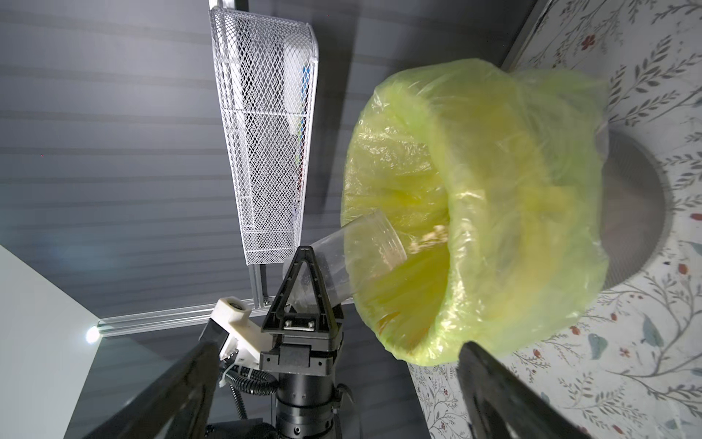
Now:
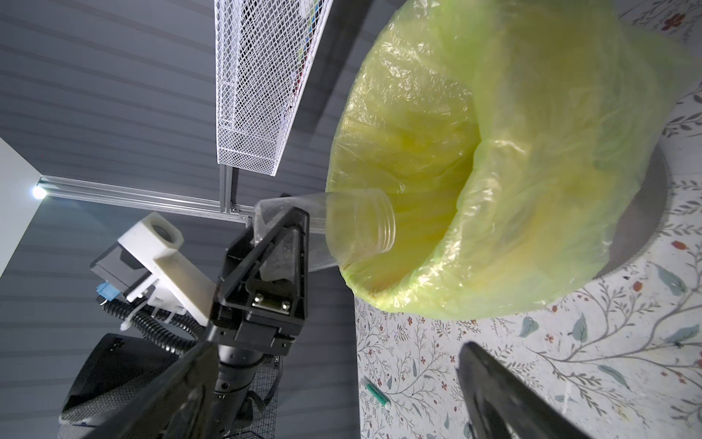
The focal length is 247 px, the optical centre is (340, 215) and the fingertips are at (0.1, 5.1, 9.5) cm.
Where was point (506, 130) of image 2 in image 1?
[461, 184]
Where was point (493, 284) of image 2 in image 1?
[510, 311]
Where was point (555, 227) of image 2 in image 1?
[542, 243]
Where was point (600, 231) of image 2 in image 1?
[586, 234]
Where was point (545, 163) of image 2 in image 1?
[505, 198]
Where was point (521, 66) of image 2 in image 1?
[456, 137]
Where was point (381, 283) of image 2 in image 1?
[415, 339]
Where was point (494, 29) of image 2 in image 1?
[429, 116]
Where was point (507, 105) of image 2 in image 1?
[456, 166]
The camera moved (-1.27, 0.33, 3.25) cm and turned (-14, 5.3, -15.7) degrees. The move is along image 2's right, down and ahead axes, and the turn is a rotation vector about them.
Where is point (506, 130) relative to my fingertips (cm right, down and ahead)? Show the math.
In image 1: (461, 184)
Lens distortion: small
With the camera's turn undone = (461, 184) rotated by (14, -5.3, 15.7) degrees = (451, 155)
Shift in x = 451 - 506 = -55 px
Pixels from centre = 451 - 340 = 111 px
Depth = (focal length * move right - pixels from centre * move ahead) / shift = (247 * (-1.27) - 111 * 3.25) / (-55) = (-313.69 - 360.75) / (-55) = -674.44 / (-55) = 12.3 cm
Right of the camera ≈ 8.3 cm
Down from the camera ≈ -4.0 cm
Offset = (right, down, depth) - fingertips = (8.3, -4.0, 12.3) - (0.1, 5.1, 9.5) = (8.2, -9.1, 2.8) cm
Between the fingers? no
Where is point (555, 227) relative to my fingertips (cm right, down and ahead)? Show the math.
In image 1: (542, 243)
Lens distortion: small
With the camera's turn undone = (542, 243) rotated by (14, -5.3, 15.7) degrees = (497, 230)
Shift in x = 497 - 555 = -58 px
Pixels from centre = 497 - 340 = 157 px
Depth = (focal length * move right - pixels from centre * move ahead) / shift = (247 * (-1.27) - 157 * 3.25) / (-58) = (-313.69 - 510.25) / (-58) = -823.94 / (-58) = 14.2 cm
Right of the camera ≈ 12.5 cm
Down from the camera ≈ 0.6 cm
Offset = (right, down, depth) - fingertips = (12.5, 0.6, 14.2) - (0.1, 5.1, 9.5) = (12.4, -4.5, 4.7) cm
Between the fingers? no
